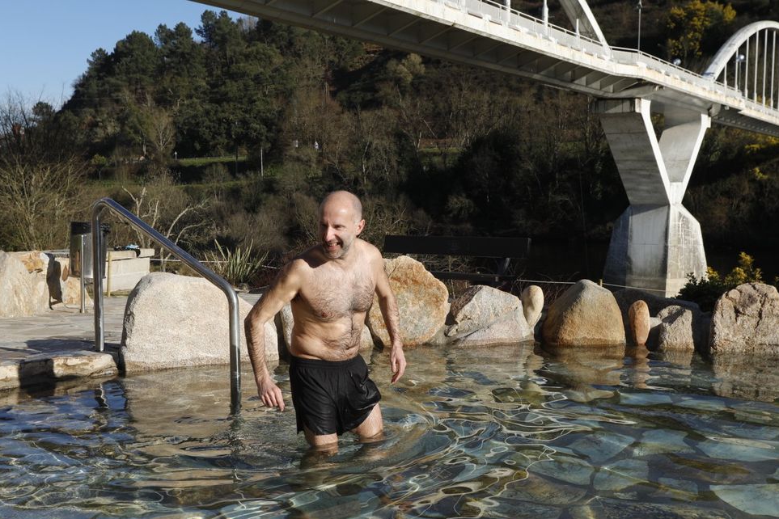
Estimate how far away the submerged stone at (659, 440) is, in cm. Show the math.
Endpoints: (632, 453), (692, 449)
Actual size ≈ 37.4 cm
Apparent size = √((692 - 632)² + (453 - 449)²) = 60 px
Focal length ≈ 850 px
Distance = focal length · actual size / apparent size = 850 · 37.4 / 60 = 529.8 cm
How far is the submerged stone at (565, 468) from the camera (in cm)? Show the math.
Endpoints: (529, 465), (590, 482)
Actual size ≈ 35.2 cm
Apparent size = √((590 - 529)² + (482 - 465)²) = 63 px
Distance = focal length · actual size / apparent size = 850 · 35.2 / 63 = 474.9 cm
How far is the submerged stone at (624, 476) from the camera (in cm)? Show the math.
Endpoints: (593, 485), (648, 467)
Actual size ≈ 32.1 cm
Apparent size = √((648 - 593)² + (485 - 467)²) = 58 px
Distance = focal length · actual size / apparent size = 850 · 32.1 / 58 = 470.4 cm
